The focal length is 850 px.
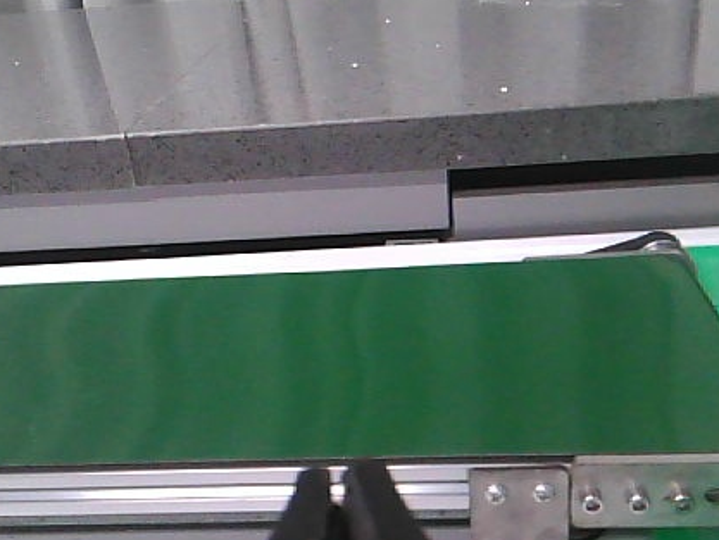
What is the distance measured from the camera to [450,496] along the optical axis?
297 mm

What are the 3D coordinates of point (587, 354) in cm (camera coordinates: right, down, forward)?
(9.1, 3.4, 34.4)

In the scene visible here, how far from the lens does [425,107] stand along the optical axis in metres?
0.59

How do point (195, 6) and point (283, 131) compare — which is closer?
point (283, 131)

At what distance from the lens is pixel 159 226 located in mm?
624

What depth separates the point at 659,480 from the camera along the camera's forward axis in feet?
0.93

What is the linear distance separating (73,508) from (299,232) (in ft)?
1.11

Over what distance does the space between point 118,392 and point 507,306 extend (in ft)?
0.57

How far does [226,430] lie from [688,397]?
0.558 feet

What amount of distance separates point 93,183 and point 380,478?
535 millimetres

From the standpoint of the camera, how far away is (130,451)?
0.31m

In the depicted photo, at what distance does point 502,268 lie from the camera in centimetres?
41.6

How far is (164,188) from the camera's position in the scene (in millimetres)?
605

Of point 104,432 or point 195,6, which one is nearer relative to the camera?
point 104,432

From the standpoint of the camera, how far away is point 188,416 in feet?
1.07

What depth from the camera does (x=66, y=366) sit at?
1.204 feet

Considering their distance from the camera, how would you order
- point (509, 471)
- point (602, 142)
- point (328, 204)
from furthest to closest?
point (328, 204)
point (602, 142)
point (509, 471)

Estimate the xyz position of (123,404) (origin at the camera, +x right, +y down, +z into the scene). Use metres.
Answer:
(-0.095, 0.054, 0.337)

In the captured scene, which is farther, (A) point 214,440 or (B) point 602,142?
(B) point 602,142

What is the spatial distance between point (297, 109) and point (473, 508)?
1.248 feet

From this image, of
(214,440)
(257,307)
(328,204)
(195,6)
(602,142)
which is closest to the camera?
(214,440)

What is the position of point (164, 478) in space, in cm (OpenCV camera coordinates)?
(-7.0, 7.5, 30.2)

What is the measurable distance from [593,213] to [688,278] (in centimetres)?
21.8
